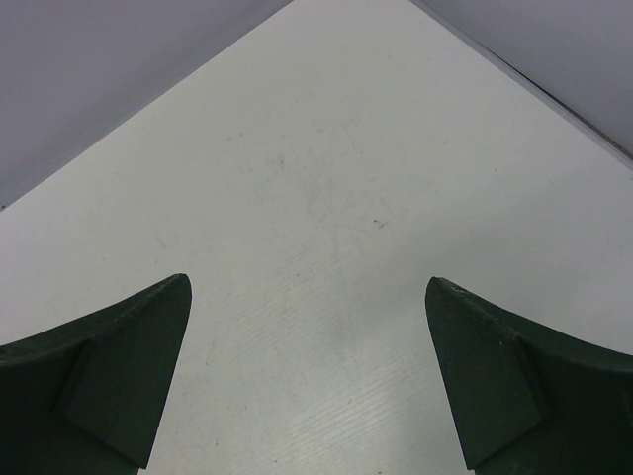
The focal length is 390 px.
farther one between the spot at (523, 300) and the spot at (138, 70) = the spot at (138, 70)
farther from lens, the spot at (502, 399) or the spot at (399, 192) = the spot at (399, 192)
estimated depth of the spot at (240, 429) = 32.2 centimetres
